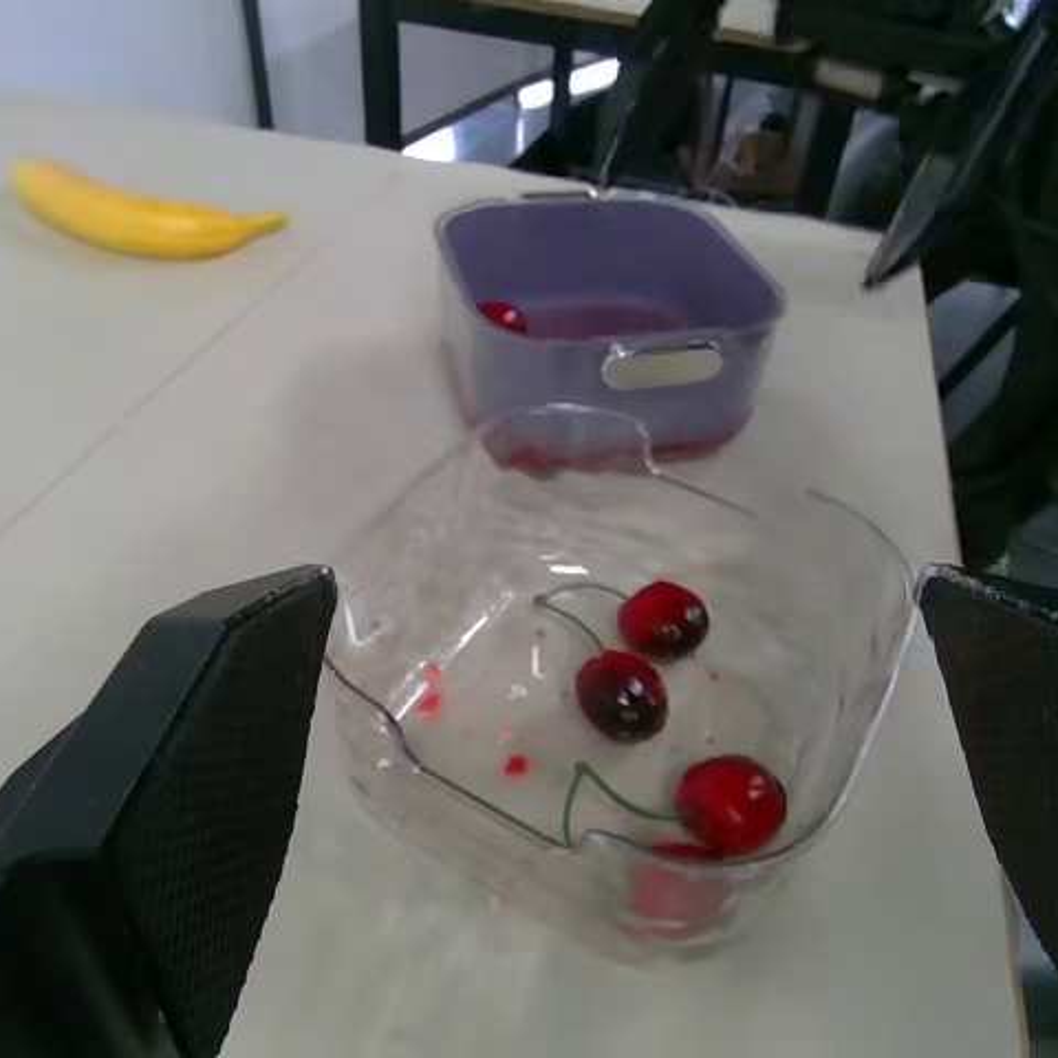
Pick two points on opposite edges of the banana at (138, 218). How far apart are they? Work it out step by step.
True span ~ 15.6 cm
Endpoints: (13, 191), (248, 242)
Span in pixels = sqrt((248 - 13)**2 + (242 - 191)**2) = 240 px
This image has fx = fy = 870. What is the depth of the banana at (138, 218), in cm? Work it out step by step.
Depth = focal length * true span / span in pixels = 870 * 15.6 / 240 = 56.5 cm
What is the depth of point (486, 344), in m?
0.363
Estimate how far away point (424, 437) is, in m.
0.414
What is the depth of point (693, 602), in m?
0.323
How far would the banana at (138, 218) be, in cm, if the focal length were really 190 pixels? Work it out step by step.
Depth = focal length * true span / span in pixels = 190 * 15.6 / 240 = 12.3 cm
